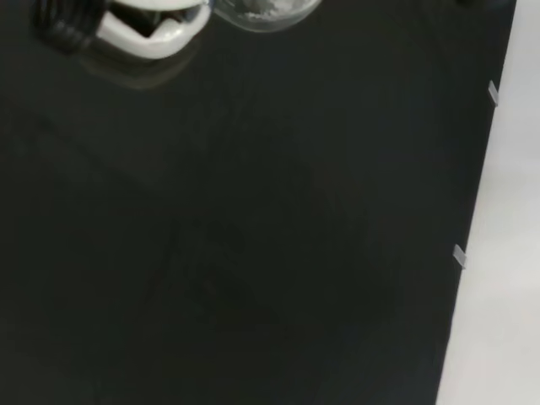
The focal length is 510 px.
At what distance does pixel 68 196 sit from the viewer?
319 mm

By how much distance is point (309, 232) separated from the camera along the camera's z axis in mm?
498

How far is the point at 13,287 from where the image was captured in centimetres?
29.4

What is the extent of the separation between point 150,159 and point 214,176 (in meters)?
0.060

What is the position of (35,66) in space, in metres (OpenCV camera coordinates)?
(-0.138, -0.080, 0.304)

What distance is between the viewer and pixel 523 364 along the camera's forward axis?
0.667 meters

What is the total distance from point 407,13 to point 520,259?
37.1 cm

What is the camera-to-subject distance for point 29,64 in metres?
0.301

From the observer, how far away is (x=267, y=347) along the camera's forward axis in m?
0.453

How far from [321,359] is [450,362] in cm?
29.1

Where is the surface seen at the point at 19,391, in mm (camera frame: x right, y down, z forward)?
(-144, 108, 296)

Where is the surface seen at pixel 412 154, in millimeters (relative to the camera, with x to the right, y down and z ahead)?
(177, -62, 655)

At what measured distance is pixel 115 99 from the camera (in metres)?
0.342

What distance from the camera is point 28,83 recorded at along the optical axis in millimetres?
301

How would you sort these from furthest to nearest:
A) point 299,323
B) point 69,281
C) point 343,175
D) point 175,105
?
point 343,175, point 299,323, point 175,105, point 69,281

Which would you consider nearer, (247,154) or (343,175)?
(247,154)

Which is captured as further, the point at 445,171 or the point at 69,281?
the point at 445,171

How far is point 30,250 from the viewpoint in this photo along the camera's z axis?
11.89 inches

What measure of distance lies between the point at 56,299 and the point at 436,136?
55.1 cm

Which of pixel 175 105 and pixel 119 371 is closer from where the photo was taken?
pixel 119 371

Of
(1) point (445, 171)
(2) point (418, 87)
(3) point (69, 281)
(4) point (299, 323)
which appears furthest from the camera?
(1) point (445, 171)

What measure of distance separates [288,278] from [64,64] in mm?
263

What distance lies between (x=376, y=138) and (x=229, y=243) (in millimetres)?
255
